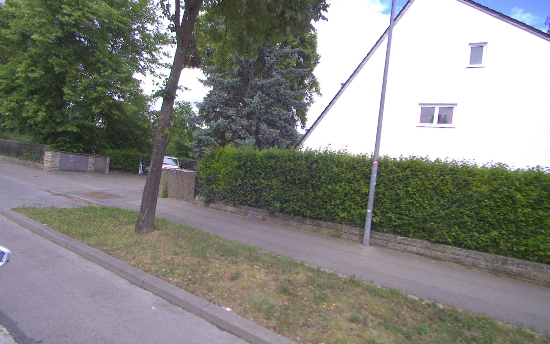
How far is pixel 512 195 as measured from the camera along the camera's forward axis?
18.1ft

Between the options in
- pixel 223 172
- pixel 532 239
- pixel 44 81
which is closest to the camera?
pixel 532 239

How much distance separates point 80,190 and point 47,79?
8.96m

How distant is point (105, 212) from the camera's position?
7.48m

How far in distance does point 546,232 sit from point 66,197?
1291cm

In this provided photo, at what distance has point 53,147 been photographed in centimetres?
1751

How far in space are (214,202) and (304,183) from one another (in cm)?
345

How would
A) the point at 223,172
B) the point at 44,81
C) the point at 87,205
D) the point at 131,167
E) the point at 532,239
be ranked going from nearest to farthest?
the point at 532,239, the point at 87,205, the point at 223,172, the point at 44,81, the point at 131,167

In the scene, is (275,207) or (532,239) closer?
(532,239)

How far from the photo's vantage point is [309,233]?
7.47 metres

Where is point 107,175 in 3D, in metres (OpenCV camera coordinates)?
(-11.16, -0.30, 18.74)

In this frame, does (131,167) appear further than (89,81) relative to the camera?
Yes

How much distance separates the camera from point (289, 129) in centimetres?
1838

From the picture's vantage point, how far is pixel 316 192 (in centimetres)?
759

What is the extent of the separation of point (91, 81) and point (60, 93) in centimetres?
362

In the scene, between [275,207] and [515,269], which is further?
[275,207]

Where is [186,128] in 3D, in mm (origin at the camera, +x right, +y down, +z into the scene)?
(-8307, -4526, 26193)

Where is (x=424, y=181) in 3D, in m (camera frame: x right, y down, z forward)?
(3.33, 0.04, 6.34)

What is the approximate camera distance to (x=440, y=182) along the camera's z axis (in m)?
6.19

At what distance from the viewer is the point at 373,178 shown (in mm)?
6622

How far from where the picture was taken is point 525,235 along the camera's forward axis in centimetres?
536

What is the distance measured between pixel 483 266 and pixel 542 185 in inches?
72.1

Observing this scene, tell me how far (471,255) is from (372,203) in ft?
7.07
